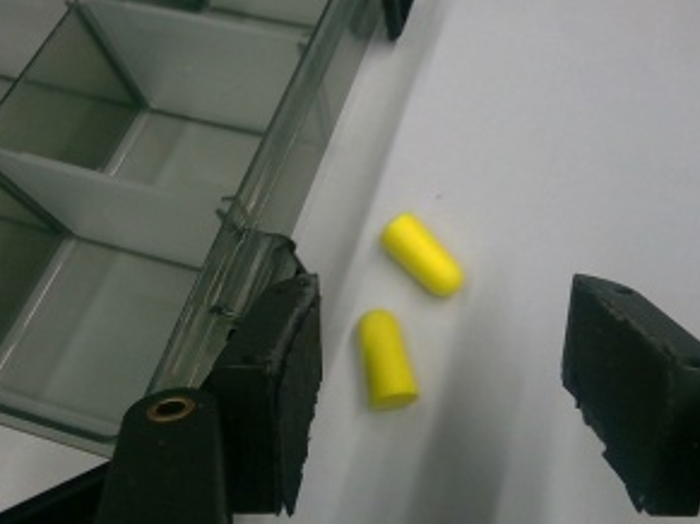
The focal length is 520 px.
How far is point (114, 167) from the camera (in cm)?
16.1
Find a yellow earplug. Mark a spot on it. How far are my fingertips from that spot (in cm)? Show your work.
Where the fingertips would meet: at (443, 316), depth ~ 11.4 cm
Yellow earplug: at (412, 243), depth ~ 14.1 cm
Ahead = object depth - fingertip depth = 14.1 - 11.4 = 2.7 cm
Right of the fingertips ~ -0.6 cm
Down from the fingertips ~ -1.8 cm
Distance = sqrt(ahead**2 + right**2 + down**2) = sqrt(2.7**2 + (-0.6)**2 + (-1.8)**2) = 3.3 cm
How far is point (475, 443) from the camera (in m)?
0.13
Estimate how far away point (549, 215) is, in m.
0.16
